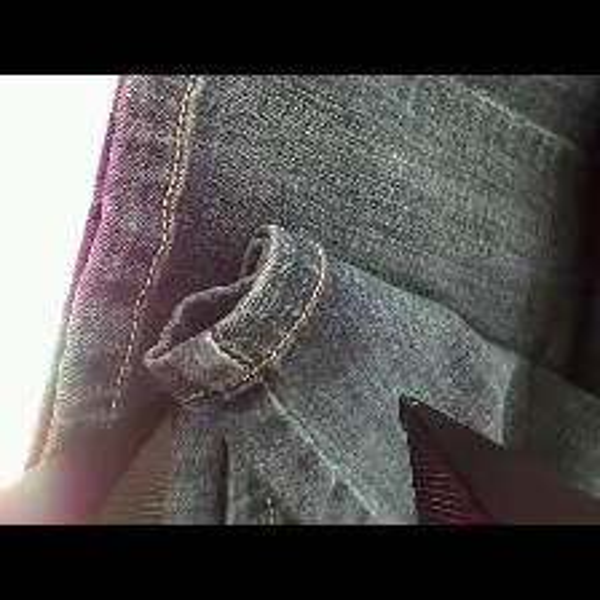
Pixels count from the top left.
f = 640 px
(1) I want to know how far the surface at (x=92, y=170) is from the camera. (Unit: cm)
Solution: 16
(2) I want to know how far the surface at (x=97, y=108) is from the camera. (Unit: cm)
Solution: 16
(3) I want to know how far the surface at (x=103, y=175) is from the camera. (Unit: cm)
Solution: 16
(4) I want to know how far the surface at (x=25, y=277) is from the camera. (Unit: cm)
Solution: 16
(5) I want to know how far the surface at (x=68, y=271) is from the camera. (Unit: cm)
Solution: 16
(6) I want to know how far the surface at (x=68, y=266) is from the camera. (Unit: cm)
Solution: 16
